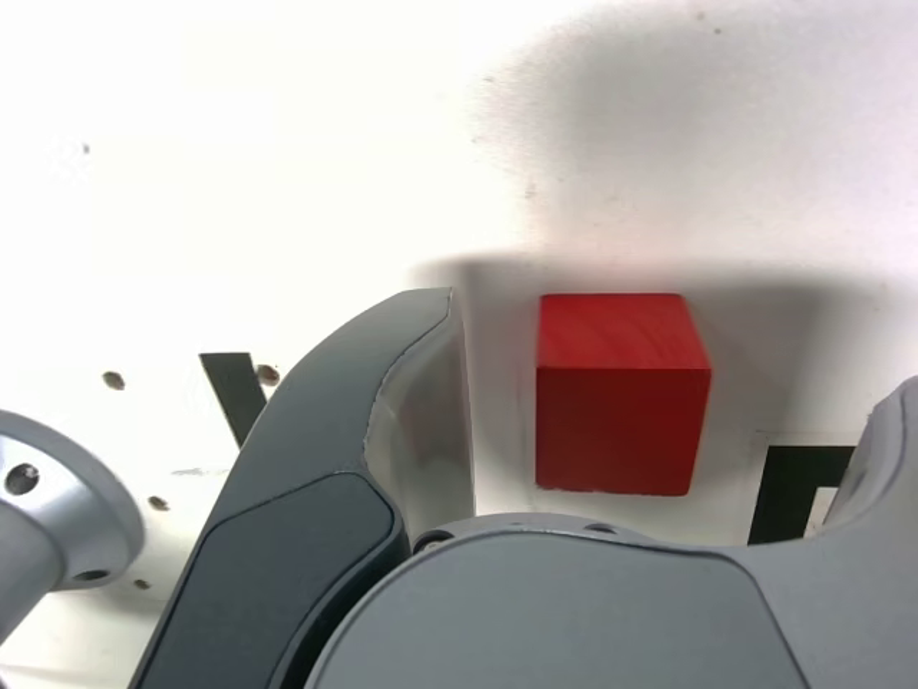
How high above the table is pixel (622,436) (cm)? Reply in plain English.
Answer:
Its height is 4.1 centimetres.
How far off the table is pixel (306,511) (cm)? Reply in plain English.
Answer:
Its height is 10.4 centimetres.
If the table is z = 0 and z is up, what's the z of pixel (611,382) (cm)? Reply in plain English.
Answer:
It's 4.0 centimetres up.
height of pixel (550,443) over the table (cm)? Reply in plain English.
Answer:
Its height is 4.2 centimetres.
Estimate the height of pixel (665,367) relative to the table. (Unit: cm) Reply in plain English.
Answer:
It's 3.9 centimetres up.
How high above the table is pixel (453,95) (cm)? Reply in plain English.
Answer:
Its height is 0.0 centimetres.
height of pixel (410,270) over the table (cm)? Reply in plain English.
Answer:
It's 0.0 centimetres up.
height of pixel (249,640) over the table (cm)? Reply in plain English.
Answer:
It's 12.0 centimetres up.
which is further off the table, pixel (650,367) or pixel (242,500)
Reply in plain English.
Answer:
It's pixel (242,500).
